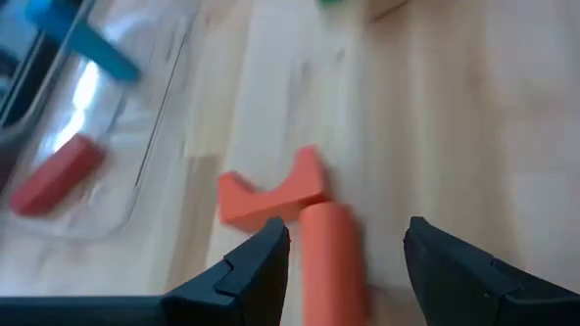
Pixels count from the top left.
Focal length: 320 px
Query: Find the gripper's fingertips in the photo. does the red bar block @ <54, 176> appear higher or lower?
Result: higher
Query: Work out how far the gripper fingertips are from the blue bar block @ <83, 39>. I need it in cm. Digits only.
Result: 26.0
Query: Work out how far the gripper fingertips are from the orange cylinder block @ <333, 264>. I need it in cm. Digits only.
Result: 4.8
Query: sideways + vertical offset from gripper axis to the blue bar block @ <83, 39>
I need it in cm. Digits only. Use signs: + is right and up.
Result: (-18.8, 7.4)
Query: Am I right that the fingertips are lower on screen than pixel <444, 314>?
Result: no
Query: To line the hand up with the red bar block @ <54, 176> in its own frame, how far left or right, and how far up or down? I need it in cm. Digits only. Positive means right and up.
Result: (-21.6, -2.7)
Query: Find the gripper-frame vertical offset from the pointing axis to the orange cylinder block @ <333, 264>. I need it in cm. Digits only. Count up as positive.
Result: -3.5
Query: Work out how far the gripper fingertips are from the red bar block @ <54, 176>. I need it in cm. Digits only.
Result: 25.6
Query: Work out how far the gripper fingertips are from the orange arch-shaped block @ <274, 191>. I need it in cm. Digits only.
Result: 7.0
